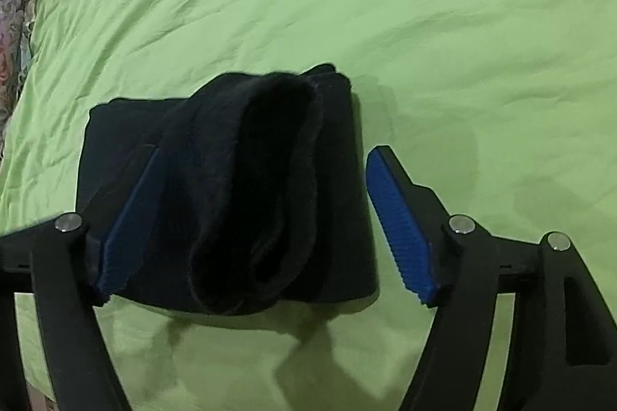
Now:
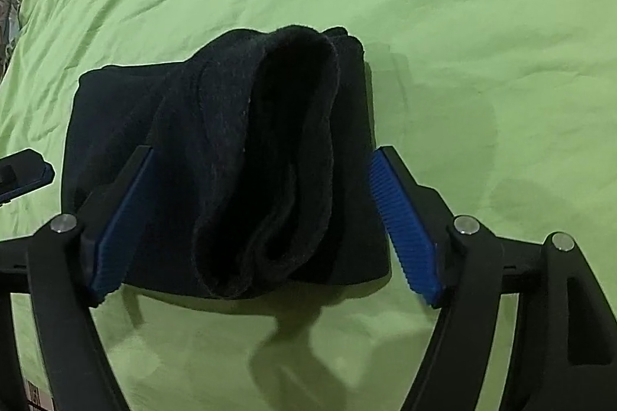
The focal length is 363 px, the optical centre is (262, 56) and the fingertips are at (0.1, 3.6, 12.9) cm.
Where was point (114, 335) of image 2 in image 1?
[127, 349]
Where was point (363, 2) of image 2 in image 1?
[351, 36]
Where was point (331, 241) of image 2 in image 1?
[320, 264]
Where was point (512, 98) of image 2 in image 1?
[494, 126]
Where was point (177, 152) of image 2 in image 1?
[174, 184]
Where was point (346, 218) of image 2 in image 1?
[332, 243]
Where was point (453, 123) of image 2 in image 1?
[437, 151]
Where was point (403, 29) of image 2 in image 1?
[389, 61]
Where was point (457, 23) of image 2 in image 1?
[441, 54]
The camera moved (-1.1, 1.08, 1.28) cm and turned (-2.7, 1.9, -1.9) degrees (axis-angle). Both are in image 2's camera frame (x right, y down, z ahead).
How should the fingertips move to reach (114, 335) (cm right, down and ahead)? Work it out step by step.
Same point in image 1: (127, 349)
Lens distortion: too large to triangulate
Depth ≈ 21.9 cm
Right of the camera ≈ -12.5 cm
Down from the camera ≈ 23.6 cm
From the fingertips = (right, down, depth) - fingertips = (-12.5, 23.6, 21.9) - (0.1, 3.6, 12.9) = (-12.6, 20.0, 9.0) cm
Would the fingertips close on that exact spot? no
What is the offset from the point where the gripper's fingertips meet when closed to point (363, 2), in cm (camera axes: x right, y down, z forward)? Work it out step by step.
Same point in image 1: (351, 36)
Lens distortion: too large to triangulate
Depth ≈ 21.2 cm
Right of the camera ≈ 6.2 cm
Down from the camera ≈ -3.2 cm
From the fingertips = (right, down, depth) - fingertips = (6.2, -3.2, 21.2) - (0.1, 3.6, 12.9) = (6.1, -6.8, 8.3) cm
Would the fingertips close on that exact spot? no
